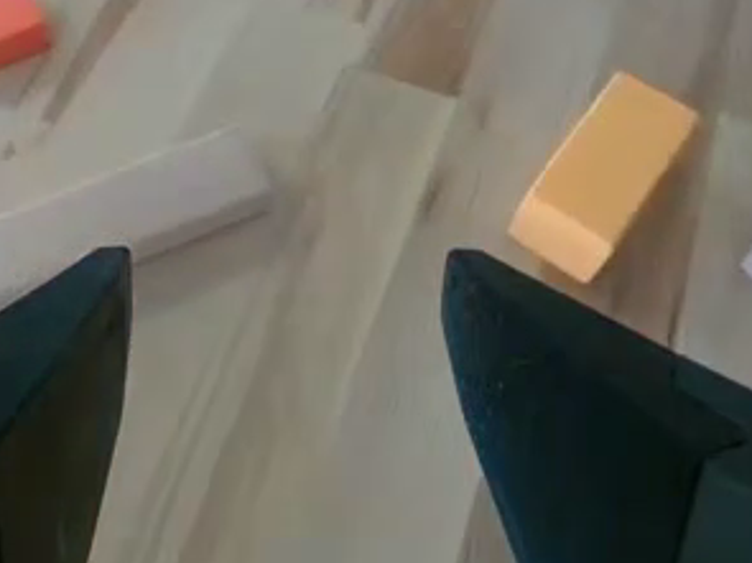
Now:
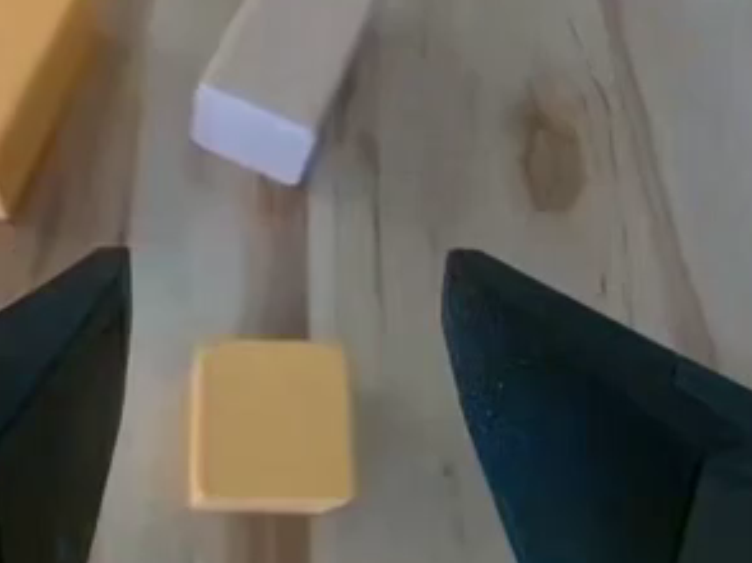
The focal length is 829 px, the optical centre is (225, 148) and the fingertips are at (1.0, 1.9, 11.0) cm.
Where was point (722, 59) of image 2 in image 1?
out of view
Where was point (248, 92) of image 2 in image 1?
out of view
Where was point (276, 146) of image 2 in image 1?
out of view
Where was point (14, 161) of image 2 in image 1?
[618, 245]
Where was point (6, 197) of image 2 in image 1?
[600, 268]
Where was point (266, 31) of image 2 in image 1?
out of view
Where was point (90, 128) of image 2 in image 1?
[656, 233]
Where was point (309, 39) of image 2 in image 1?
out of view
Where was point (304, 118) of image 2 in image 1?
out of view
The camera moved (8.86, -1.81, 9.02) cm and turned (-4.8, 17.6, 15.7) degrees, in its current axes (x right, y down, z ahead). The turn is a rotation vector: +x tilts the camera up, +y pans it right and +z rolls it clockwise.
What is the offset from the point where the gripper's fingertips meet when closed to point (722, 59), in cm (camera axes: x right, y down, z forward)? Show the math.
Same point in image 1: out of view, so can't triangulate
Depth ≈ 24.0 cm
Right of the camera ≈ 14.6 cm
Down from the camera ≈ -2.6 cm
From the fingertips = (right, down, depth) − fingertips = (14.6, -2.6, 24.0) − (1.0, 1.9, 11.0) = (13.6, -4.5, 13.0) cm
Would the fingertips close on that exact spot? no
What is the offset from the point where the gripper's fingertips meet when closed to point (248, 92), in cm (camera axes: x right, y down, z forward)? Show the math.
Same point in image 1: out of view, so can't triangulate
Depth ≈ 18.9 cm
Right of the camera = (x − centre x) × depth / focal length = (248 − 225) × 18.9 / 829 = 0.5 cm
Down from the camera = (y − centre y) × depth / focal length = (92 − 148) × 18.9 / 829 = -1.3 cm
From the fingertips = (right, down, depth) − fingertips = (0.5, -1.3, 18.9) − (1.0, 1.9, 11.0) = (-0.5, -3.2, 7.9) cm
Would the fingertips close on that exact spot? no
